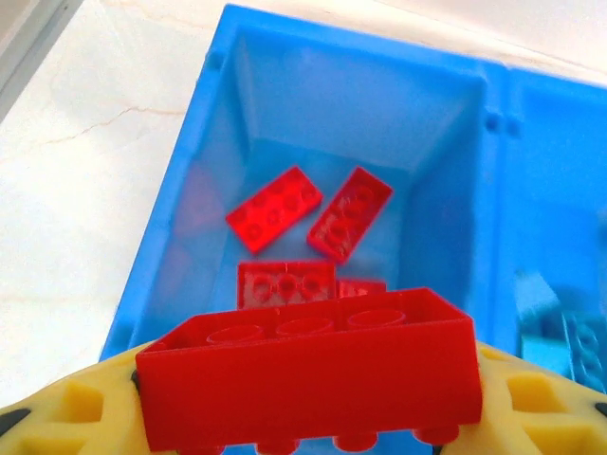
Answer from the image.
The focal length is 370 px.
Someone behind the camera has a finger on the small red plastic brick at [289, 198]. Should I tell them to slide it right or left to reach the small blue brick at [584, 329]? right
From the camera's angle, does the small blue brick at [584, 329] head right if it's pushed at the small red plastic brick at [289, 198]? no
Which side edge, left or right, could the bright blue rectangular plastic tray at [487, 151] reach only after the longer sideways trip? left
